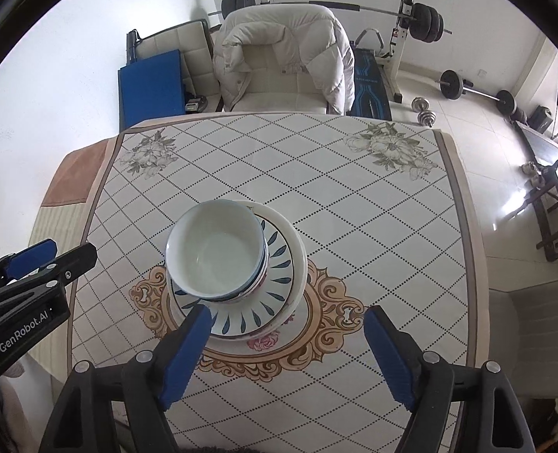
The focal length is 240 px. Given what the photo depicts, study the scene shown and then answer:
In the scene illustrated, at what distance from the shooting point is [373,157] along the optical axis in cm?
40.9

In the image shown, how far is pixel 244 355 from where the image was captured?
0.302 meters

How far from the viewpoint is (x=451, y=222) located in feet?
1.131

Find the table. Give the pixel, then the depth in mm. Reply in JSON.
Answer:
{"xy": [366, 199], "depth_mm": 377}

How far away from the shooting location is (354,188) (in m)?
0.387

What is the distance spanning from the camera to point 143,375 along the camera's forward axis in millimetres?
62

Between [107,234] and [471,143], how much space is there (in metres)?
2.066

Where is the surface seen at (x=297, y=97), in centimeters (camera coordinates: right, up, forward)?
(7.5, 54.9, 90.9)

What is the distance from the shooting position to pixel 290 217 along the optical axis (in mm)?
378

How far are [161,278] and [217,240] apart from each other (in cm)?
15.9

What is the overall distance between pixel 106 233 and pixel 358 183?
1.672 feet

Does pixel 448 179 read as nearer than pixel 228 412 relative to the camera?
No

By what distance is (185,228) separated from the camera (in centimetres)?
26.6

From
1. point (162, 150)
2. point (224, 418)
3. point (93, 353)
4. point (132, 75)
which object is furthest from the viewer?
point (132, 75)

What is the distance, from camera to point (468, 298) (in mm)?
291

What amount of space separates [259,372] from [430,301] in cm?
27.8

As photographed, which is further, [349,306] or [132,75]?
[132,75]

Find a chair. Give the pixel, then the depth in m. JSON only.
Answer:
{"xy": [284, 78], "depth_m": 0.871}

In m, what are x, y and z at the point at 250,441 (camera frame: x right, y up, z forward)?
(-0.047, -0.317, 0.245)
